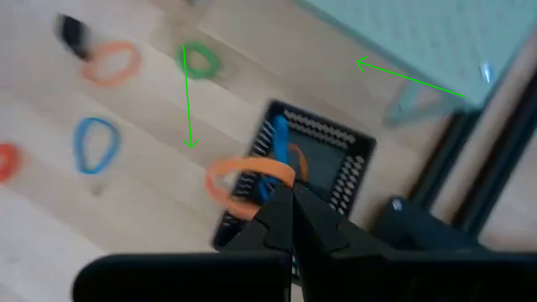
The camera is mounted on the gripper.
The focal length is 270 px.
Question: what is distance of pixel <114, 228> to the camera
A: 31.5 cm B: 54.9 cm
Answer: A

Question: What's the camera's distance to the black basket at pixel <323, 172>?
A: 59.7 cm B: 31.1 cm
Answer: B

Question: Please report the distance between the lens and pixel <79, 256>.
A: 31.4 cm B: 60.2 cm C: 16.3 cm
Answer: A

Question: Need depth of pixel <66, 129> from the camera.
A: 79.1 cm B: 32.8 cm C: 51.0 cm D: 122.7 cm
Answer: B

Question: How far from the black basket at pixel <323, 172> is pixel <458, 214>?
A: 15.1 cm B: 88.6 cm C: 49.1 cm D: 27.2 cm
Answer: A

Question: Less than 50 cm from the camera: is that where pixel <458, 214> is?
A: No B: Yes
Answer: B

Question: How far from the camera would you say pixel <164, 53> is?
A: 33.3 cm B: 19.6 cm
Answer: A

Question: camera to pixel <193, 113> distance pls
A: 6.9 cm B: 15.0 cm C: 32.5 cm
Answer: C

